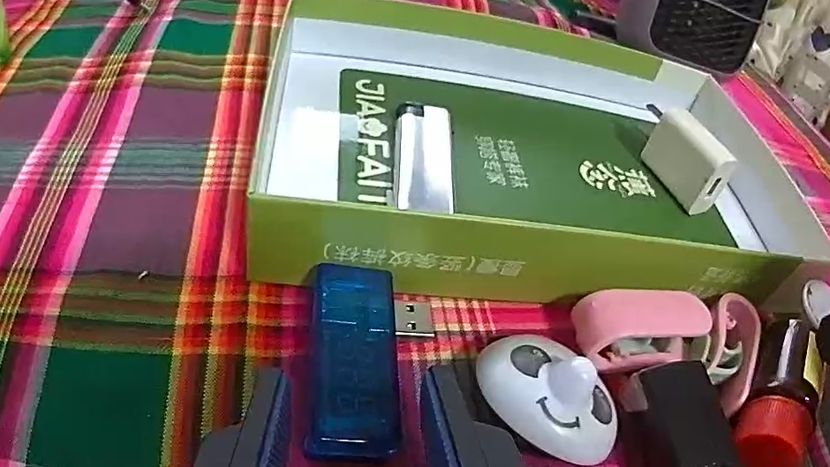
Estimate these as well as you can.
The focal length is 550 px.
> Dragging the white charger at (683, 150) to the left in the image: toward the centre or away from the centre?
toward the centre
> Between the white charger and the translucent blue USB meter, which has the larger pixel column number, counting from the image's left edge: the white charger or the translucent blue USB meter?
the white charger
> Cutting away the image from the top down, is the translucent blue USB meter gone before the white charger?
no
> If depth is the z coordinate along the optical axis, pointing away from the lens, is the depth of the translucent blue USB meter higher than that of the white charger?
no
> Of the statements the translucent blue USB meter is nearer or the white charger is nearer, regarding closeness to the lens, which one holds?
the translucent blue USB meter is nearer
